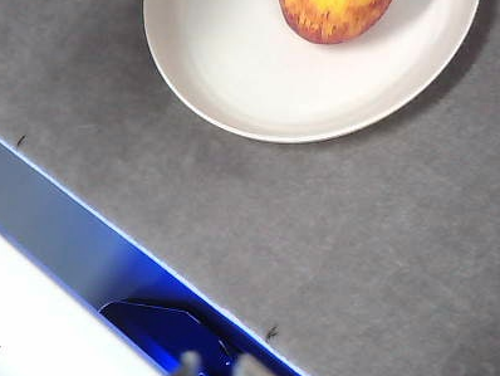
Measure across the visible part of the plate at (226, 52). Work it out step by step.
Real size ~ 17.9 cm
Opposite edges: (151, 52), (455, 52)
Apparent size = 455 - 151 = 304 px
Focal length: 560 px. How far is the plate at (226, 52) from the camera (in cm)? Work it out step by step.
Depth = focal length * real size / apparent size = 560 * 17.9 / 304 = 33.0 cm
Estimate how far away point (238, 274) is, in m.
0.338
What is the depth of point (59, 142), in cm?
38.3
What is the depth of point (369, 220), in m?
0.326
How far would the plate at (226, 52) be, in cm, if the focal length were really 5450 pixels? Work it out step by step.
Depth = focal length * real size / apparent size = 5450 * 17.9 / 304 = 320.9 cm
